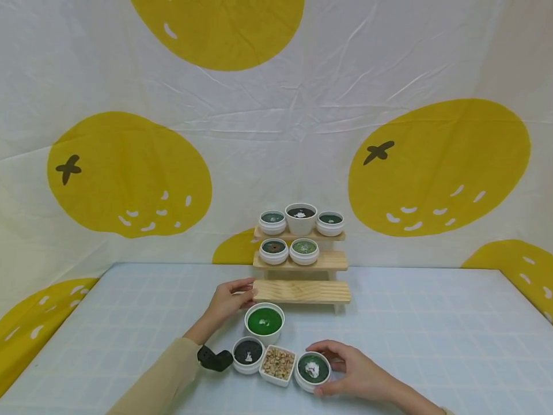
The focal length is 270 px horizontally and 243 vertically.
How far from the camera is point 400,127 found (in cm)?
48.7

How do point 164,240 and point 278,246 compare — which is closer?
point 278,246

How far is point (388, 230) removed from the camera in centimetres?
63.0

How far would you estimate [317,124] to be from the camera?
0.495m

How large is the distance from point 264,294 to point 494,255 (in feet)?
1.831

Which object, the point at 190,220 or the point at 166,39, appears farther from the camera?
the point at 190,220

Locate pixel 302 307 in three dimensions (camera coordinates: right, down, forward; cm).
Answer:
(5.6, 24.3, 58.4)

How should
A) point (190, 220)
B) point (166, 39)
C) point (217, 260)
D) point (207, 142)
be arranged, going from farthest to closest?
point (217, 260) → point (190, 220) → point (207, 142) → point (166, 39)

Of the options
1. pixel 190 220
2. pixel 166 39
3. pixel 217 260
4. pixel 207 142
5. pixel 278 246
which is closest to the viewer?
pixel 166 39

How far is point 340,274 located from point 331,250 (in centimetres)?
11.6

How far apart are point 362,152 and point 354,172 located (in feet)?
0.161

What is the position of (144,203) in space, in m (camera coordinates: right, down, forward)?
(-0.297, -0.011, 0.591)

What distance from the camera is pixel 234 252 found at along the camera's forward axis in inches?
26.89

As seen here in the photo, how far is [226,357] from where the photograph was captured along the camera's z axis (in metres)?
0.445

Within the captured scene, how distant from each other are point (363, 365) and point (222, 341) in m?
0.257

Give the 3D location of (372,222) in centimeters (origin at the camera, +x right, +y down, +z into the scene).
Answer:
(22.0, 3.9, 62.1)

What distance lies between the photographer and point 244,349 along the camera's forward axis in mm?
480

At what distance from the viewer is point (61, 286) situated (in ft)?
1.774

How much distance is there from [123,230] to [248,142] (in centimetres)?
39.5

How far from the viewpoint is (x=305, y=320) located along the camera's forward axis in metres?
0.561

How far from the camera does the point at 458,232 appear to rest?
0.632m

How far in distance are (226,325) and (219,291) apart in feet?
0.291

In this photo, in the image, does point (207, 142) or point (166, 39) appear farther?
point (207, 142)
